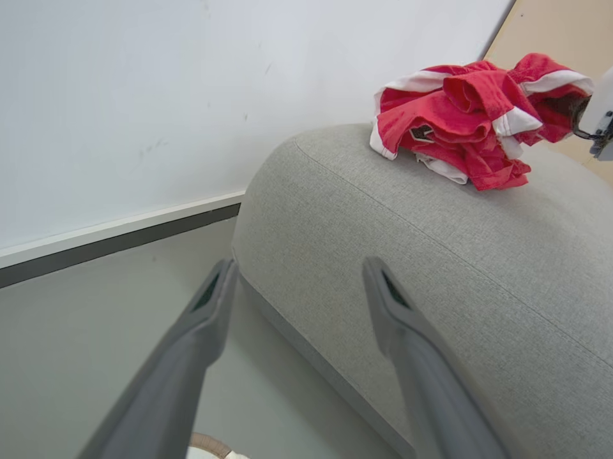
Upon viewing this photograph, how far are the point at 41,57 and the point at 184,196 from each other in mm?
326

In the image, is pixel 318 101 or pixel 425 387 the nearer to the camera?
pixel 425 387

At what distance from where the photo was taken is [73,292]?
482 millimetres

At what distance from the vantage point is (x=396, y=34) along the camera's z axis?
0.85m

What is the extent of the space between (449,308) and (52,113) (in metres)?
0.52

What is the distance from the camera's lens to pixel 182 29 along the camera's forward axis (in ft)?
1.46

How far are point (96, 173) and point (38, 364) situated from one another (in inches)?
11.20

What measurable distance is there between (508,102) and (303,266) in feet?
0.96

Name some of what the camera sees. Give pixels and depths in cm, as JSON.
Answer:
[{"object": "grey sofa", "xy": [458, 268], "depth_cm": 31.4}]

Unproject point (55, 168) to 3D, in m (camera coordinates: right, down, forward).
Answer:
(-0.354, -0.087, 0.420)

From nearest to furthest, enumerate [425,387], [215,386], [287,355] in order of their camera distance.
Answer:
[425,387]
[215,386]
[287,355]

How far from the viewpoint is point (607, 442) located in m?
0.25

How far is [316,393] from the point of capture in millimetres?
489

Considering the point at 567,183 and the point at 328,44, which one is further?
the point at 328,44

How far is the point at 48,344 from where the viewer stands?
1.339ft

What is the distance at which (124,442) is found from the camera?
0.162 feet

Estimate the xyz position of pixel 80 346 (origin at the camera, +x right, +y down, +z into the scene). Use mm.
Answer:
(-327, 169, 422)

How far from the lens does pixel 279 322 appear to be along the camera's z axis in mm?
476
